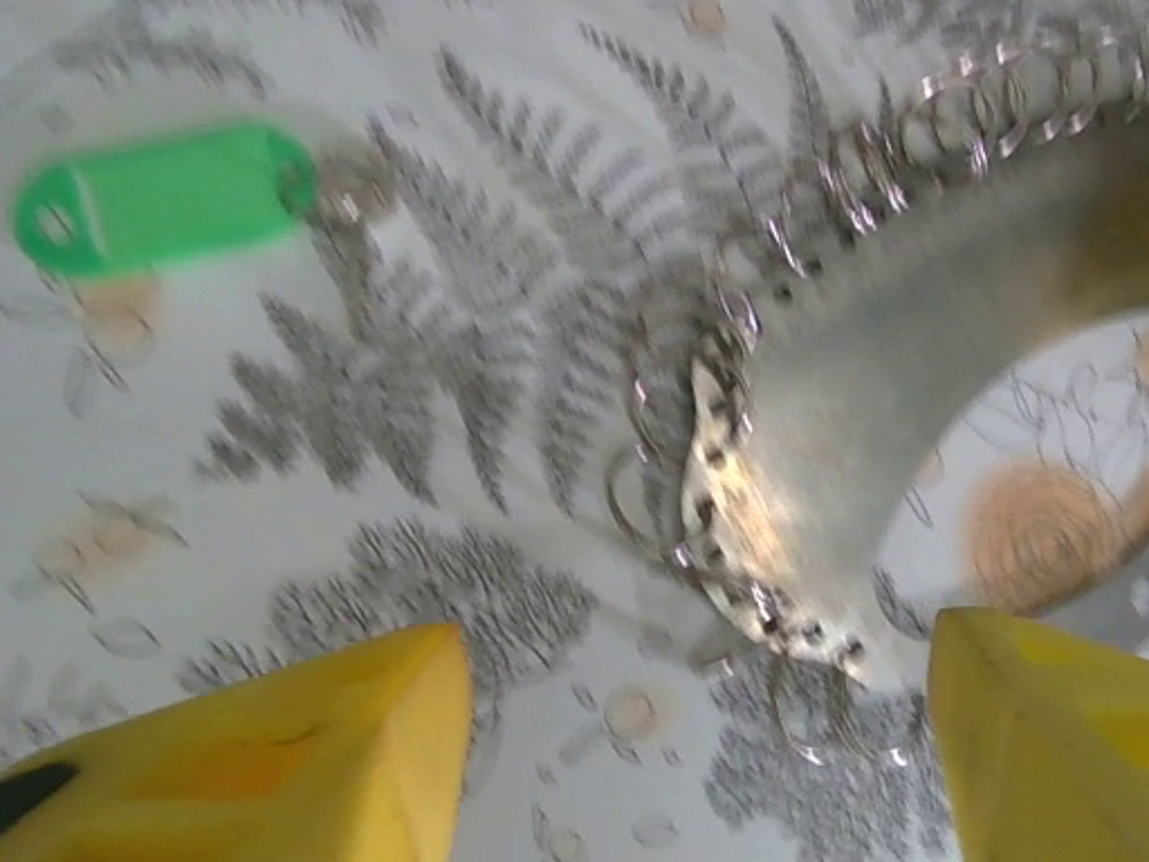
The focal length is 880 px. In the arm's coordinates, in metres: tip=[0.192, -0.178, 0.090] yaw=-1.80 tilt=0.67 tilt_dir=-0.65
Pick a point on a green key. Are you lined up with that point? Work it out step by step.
Green key: pixel (144, 203)
Spot straight below the gripper: (575, 580)
Offset right in the picture ≈ -0.077 m
Offset up in the picture ≈ 0.068 m
Picture right, in the arm's axes = (cos(yaw), sin(yaw)) = (cos(-1.80), sin(-1.80)) = (-0.227, -0.974)
Picture up, in the arm's axes = (-sin(yaw), cos(yaw)) = (0.974, -0.227)
Move = offset right · picture right + offset up · picture up = -0.077 · (-0.227, -0.974) + 0.068 · (0.974, -0.227) = (0.084, 0.060) m
Goal = tip + move = (0.192, -0.178) + (0.084, 0.060) = (0.276, -0.118) m
Length of the move = √(0.084² + 0.060²) = 0.103 m
Lined up (within 0.02 m)? 0.103 ≥ 0.02, so no
